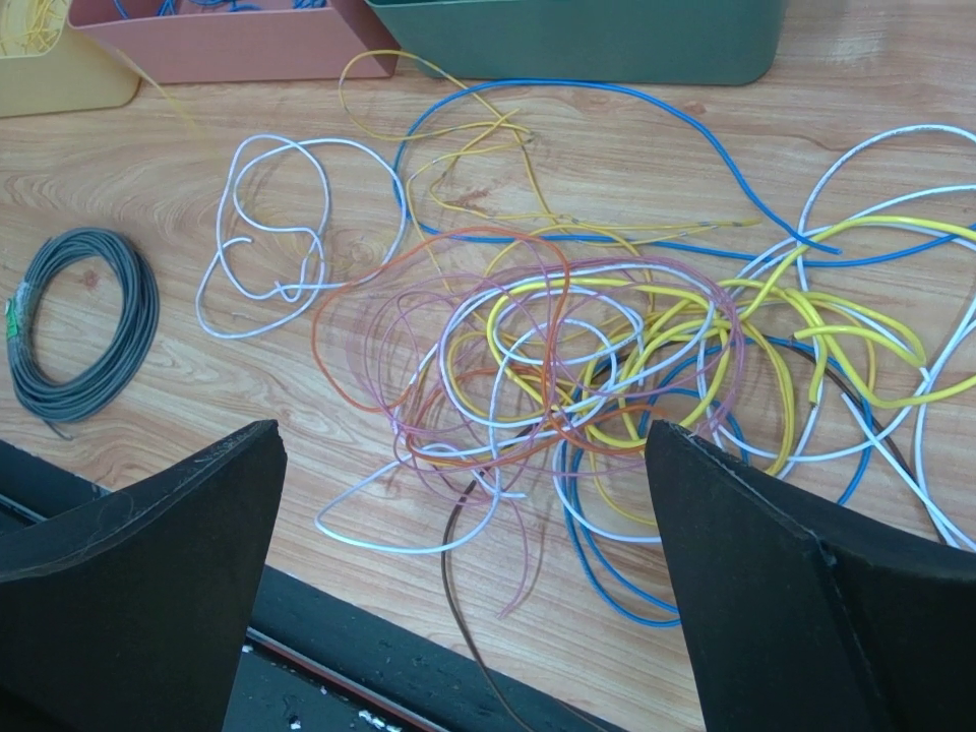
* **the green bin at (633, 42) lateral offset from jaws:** right 0.071 m
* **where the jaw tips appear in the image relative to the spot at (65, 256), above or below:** below
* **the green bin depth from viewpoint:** 0.275 m
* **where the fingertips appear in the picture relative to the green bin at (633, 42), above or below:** below
